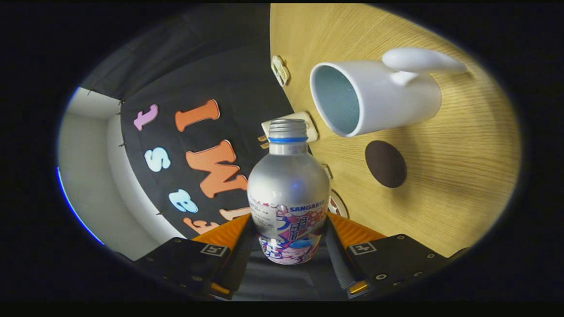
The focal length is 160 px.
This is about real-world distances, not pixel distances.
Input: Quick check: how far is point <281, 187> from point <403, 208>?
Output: 24.7 centimetres
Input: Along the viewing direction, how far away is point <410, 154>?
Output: 16.0 centimetres
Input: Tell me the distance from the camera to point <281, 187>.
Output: 10.0 centimetres
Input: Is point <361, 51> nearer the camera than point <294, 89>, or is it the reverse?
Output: Point <361, 51>
